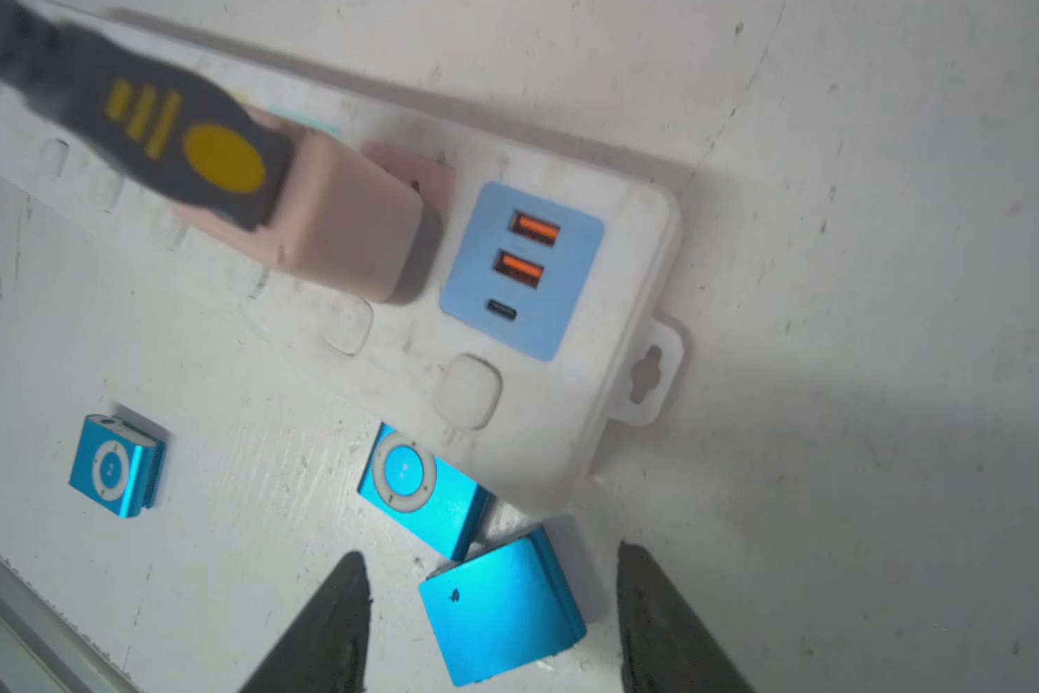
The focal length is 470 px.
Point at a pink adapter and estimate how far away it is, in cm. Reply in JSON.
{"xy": [341, 233], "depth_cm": 10.0}
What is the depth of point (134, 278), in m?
0.211
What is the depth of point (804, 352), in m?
0.117
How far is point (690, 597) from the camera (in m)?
0.119
